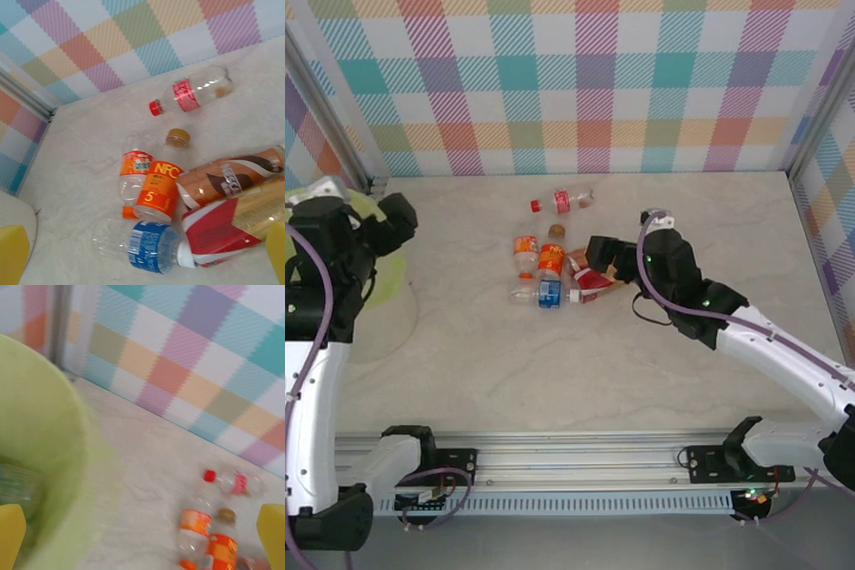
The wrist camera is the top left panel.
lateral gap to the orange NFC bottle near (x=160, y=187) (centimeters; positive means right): +2.3
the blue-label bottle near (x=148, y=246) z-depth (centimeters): 30.3
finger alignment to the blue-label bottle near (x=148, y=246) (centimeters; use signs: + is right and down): +0.5, +17.6
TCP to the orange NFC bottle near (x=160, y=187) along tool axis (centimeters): 21.7
